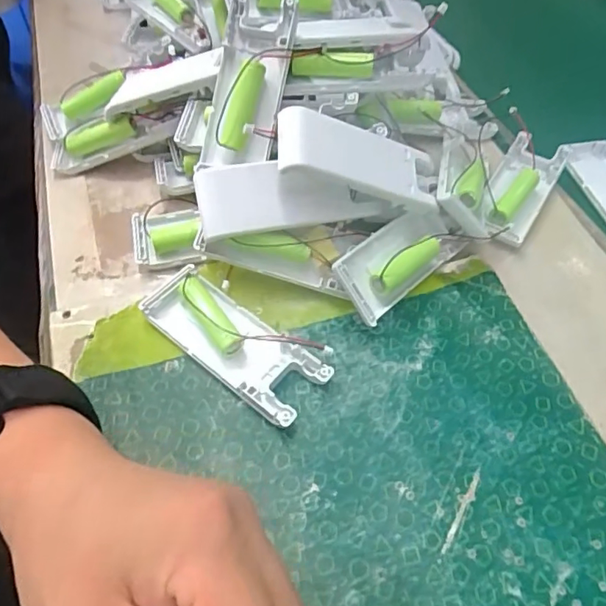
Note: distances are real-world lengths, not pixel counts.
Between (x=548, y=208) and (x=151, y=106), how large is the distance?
271 mm

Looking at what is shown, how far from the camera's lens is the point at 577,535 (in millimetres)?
238

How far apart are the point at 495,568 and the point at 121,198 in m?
0.30

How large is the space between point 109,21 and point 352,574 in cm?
51.6

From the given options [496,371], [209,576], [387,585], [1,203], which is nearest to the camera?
[209,576]

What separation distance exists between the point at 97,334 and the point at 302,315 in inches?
4.42

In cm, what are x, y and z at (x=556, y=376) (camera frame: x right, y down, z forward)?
(13.2, 3.8, 27.8)

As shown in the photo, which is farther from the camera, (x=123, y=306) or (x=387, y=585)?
(x=123, y=306)

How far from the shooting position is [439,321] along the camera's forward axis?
0.30 metres

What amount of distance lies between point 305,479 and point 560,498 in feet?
0.38

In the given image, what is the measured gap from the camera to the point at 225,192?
0.29 m

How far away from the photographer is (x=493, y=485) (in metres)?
0.25

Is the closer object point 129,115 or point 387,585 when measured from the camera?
point 387,585

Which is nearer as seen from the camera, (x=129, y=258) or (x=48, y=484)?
(x=48, y=484)

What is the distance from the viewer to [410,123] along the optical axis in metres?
0.38

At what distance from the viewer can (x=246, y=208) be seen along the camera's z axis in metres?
0.30

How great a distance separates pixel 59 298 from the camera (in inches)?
12.04

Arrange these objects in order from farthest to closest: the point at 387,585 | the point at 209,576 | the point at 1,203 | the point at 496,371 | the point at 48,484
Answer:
the point at 1,203
the point at 496,371
the point at 387,585
the point at 48,484
the point at 209,576

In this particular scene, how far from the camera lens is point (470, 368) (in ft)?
0.93

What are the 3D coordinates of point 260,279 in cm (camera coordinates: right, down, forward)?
(-2.5, -1.5, 31.6)

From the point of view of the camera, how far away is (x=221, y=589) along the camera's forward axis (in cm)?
15.0

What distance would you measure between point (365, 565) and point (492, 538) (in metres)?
0.06

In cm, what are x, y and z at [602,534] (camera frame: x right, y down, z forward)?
(13.1, 10.0, 23.8)
